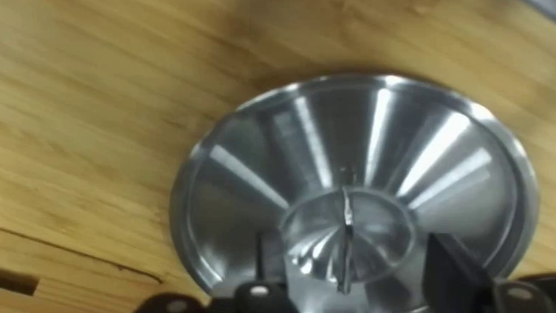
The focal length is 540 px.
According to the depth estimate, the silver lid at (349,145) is 17 centimeters from the camera.
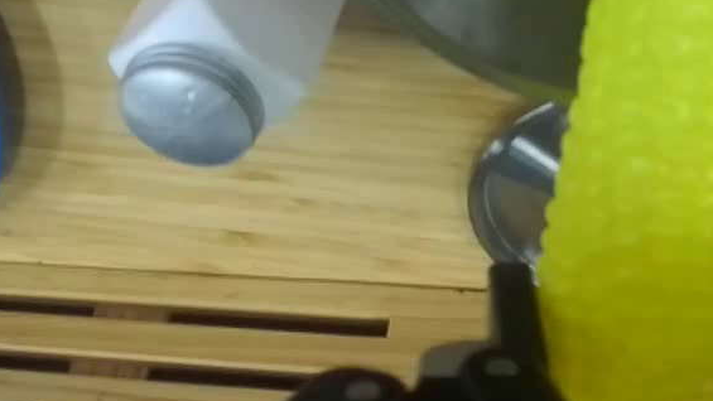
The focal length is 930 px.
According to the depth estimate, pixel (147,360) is 38 centimeters from the camera.
